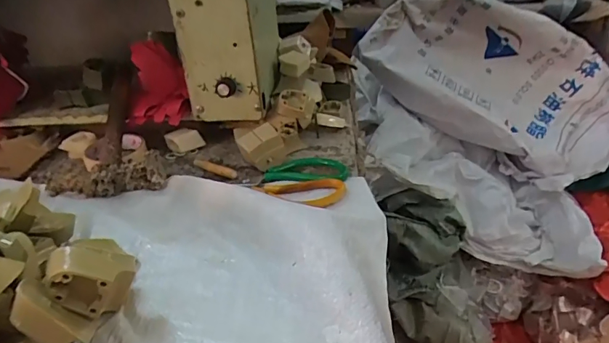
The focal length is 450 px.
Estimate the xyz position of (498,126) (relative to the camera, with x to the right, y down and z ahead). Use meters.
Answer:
(0.472, -0.108, 1.094)

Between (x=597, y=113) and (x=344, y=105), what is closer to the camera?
(x=344, y=105)

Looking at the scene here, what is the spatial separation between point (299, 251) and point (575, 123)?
108.4 cm

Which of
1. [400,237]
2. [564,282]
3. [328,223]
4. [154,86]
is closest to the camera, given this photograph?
[328,223]

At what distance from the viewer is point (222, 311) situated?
0.38 m

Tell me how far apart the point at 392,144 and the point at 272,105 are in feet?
1.51

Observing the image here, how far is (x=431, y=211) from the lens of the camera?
947 millimetres

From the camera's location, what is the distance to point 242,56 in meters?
0.59

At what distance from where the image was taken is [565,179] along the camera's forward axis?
106.9cm

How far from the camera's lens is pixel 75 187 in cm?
56.3

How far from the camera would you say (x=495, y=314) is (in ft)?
3.55

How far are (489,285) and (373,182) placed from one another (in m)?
0.38

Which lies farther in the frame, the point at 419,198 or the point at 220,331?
the point at 419,198

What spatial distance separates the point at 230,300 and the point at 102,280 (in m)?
0.12

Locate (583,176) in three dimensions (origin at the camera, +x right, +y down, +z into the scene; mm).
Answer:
(674, 11, 1086)

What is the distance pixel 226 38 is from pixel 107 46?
469 mm

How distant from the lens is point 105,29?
0.89 metres

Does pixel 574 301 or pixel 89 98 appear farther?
pixel 574 301

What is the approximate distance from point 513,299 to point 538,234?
0.553 ft

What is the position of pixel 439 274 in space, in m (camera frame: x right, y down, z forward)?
(0.295, 0.225, 0.986)

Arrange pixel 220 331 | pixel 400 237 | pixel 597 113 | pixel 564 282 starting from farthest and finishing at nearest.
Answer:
pixel 597 113, pixel 564 282, pixel 400 237, pixel 220 331

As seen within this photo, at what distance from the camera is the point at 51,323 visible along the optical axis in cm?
28.1

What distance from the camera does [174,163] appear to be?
2.061ft
